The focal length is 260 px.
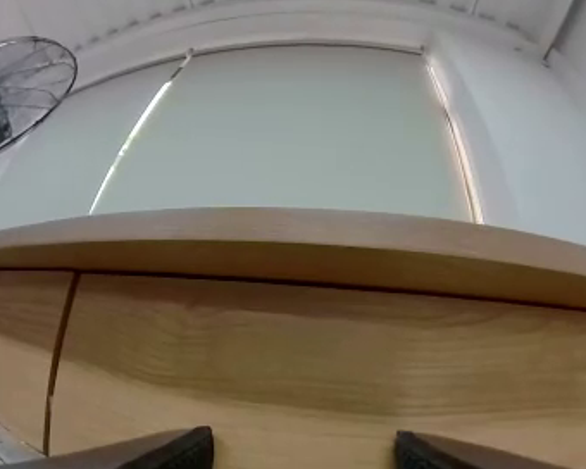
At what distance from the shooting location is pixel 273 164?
1.146 m

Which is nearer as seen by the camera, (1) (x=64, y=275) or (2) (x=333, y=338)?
(2) (x=333, y=338)

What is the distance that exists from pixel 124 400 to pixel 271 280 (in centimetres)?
8.5

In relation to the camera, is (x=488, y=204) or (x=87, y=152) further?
(x=87, y=152)

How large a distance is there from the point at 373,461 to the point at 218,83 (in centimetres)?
193.8

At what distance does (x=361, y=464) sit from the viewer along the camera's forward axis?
69 millimetres

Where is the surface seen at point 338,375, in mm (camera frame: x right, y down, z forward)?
(17, 52, 86)

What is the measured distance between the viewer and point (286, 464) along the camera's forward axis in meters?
0.071

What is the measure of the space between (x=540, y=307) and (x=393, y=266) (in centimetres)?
8.0

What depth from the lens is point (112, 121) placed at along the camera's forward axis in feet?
5.209

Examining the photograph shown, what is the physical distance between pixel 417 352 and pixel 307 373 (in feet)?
0.149

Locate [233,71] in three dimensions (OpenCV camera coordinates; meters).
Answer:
(-0.389, -1.107, 1.684)

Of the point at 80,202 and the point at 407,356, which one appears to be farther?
the point at 80,202

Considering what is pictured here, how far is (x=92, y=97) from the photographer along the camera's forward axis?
76.04 inches

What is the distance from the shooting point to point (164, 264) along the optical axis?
0.107m

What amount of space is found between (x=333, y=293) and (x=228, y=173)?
1125 millimetres

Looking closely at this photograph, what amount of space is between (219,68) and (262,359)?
6.946 ft

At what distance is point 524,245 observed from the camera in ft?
0.282

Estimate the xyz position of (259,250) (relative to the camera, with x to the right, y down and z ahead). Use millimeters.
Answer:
(-13, 6, 101)

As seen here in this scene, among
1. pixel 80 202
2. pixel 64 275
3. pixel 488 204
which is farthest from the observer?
pixel 80 202

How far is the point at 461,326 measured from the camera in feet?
0.302

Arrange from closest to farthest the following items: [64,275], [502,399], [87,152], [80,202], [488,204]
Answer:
1. [502,399]
2. [64,275]
3. [488,204]
4. [80,202]
5. [87,152]

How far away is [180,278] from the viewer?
0.358ft
